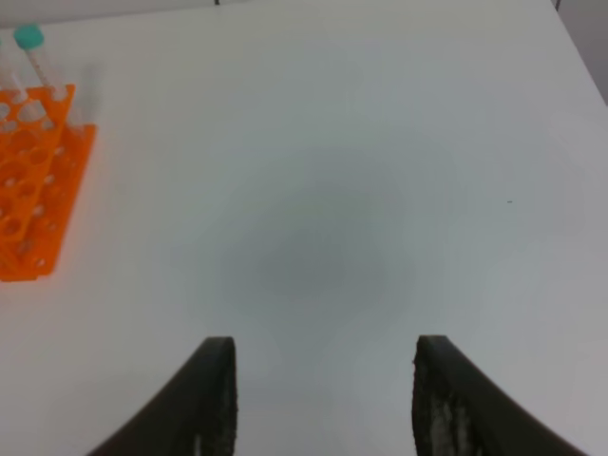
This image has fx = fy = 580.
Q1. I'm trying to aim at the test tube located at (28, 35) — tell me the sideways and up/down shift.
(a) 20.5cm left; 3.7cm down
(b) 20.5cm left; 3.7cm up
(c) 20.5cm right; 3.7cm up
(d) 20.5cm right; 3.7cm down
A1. b

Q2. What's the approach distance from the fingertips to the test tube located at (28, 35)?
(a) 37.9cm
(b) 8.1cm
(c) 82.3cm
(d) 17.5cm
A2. a

